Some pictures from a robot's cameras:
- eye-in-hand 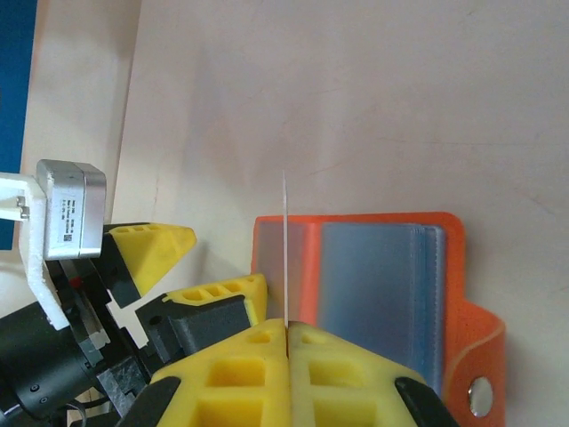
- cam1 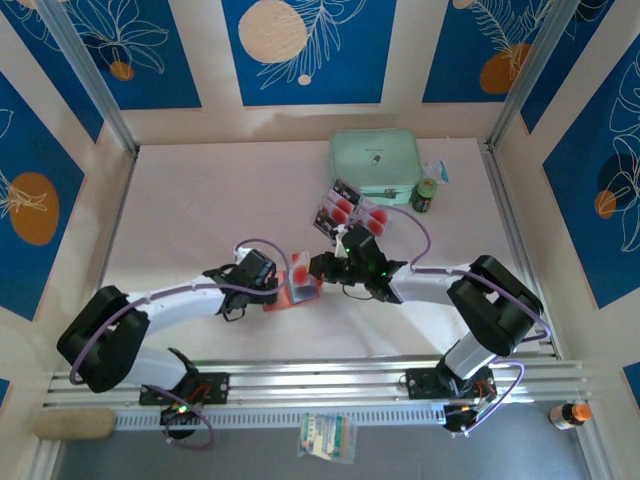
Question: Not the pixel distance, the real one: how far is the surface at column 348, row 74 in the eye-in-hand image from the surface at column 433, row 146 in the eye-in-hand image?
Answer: ~0.068m.

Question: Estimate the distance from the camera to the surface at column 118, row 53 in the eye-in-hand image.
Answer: ~0.585m.

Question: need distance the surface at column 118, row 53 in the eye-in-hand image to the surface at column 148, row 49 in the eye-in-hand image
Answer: ~0.139m.

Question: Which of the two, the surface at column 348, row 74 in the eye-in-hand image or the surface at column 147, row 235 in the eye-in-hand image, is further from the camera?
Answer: The surface at column 147, row 235 in the eye-in-hand image.

